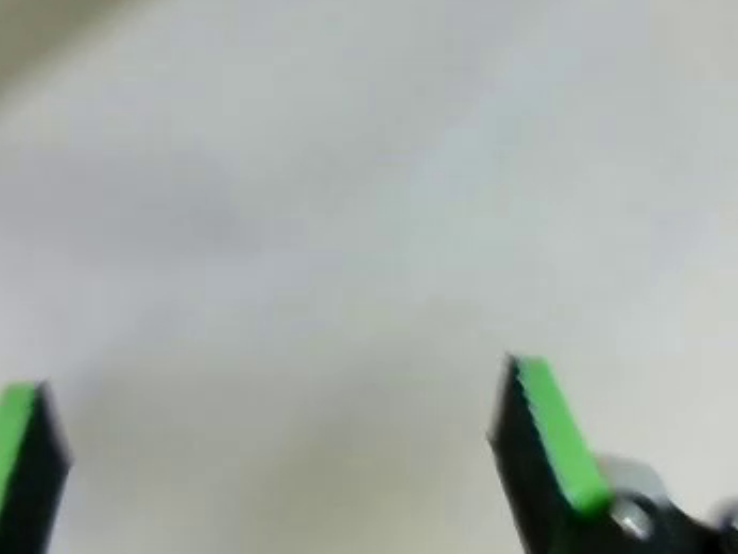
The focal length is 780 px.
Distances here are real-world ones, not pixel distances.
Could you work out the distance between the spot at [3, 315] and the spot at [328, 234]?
Around 11.6 cm
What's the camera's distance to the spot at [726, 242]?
Around 25.9 cm
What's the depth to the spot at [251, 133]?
Around 24.8 cm
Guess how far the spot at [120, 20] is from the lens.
Around 24.2 cm
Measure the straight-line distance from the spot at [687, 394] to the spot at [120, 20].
Around 23.7 cm
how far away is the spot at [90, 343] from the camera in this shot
Around 25.0 cm
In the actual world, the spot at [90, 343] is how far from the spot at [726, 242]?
Around 22.4 cm
